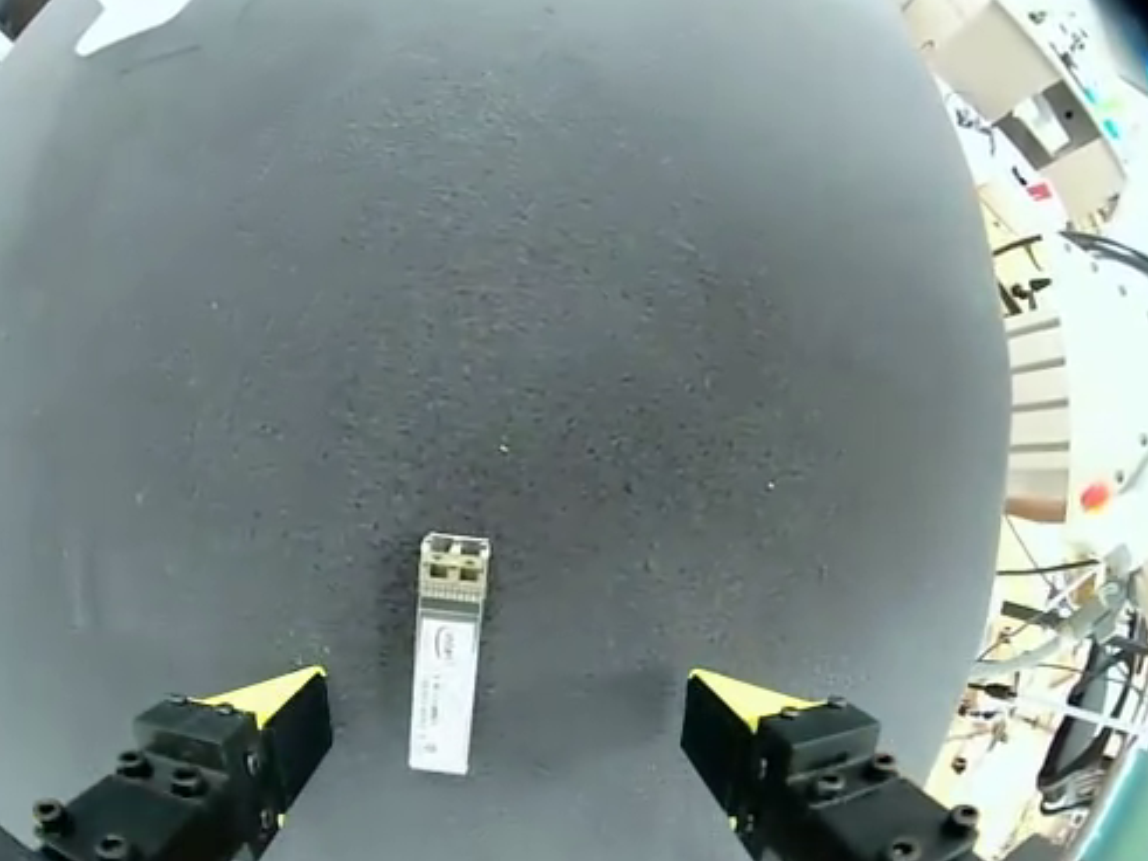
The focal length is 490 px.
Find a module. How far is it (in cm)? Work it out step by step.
Location: (447, 684)
Edge pixels: (414, 651), (477, 656)
Apparent span = sqrt((477 - 414)^2 + (656 - 651)^2) = 63 px
Actual span ≈ 1.4 cm
Depth = focal length * actual span / apparent span = 490 * 1.4 / 63 = 10.9 cm
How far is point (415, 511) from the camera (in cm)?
10.8
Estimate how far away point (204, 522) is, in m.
0.106
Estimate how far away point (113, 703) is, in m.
0.105
